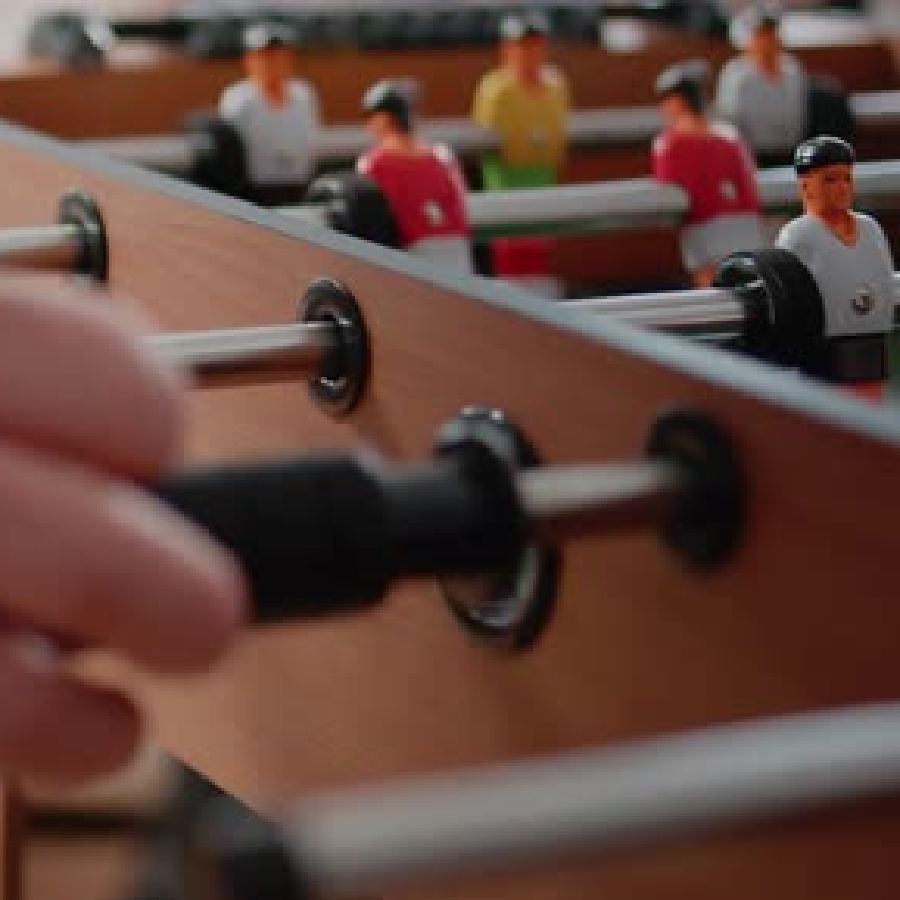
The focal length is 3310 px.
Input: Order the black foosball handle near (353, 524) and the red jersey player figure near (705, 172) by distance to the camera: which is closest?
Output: black foosball handle
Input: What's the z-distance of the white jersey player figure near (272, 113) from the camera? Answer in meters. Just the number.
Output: 1.088
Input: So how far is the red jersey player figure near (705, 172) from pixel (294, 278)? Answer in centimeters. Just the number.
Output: 20.8
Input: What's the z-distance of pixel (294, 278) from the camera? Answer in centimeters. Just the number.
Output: 84.9
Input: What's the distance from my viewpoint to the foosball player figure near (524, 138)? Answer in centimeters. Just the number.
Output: 110.9
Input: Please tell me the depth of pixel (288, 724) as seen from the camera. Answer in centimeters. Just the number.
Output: 85.5
